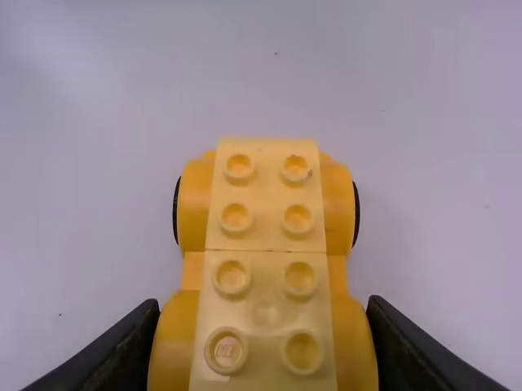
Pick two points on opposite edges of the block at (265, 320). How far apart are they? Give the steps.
Actual span ≈ 3.2 cm
Endpoints: (197, 320), (331, 320)
Span in pixels = 331 - 197 = 134 px
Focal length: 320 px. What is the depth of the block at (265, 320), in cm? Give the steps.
Depth = focal length * actual span / span in pixels = 320 * 3.2 / 134 = 7.6 cm
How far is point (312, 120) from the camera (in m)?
0.153
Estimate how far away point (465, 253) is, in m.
0.121
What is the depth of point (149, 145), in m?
0.145
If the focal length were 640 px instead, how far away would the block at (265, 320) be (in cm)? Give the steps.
Depth = focal length * actual span / span in pixels = 640 * 3.2 / 134 = 15.3 cm
